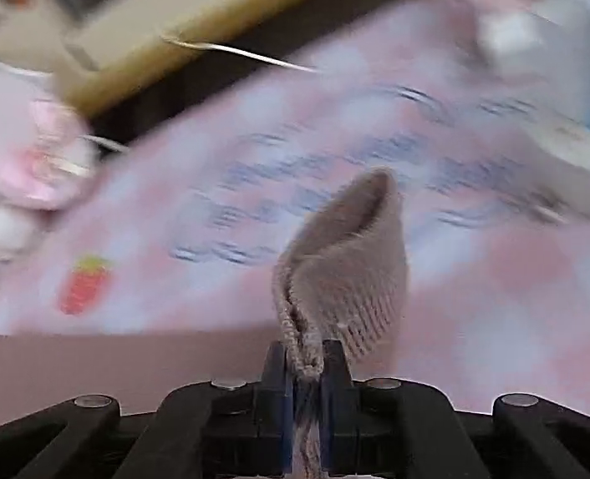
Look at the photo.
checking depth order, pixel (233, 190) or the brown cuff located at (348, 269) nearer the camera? The brown cuff located at (348, 269) is nearer the lens.
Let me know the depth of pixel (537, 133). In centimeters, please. It's roughly 21.8 centimeters from the lens.
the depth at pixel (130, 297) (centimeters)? Looks like 31.4 centimeters.
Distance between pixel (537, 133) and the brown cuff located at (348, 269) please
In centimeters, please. Around 10.9 centimeters.
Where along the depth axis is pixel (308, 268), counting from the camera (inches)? The camera is 6.2 inches from pixel (308, 268).
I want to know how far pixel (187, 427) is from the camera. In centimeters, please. It's roughly 8.3 centimeters from the lens.
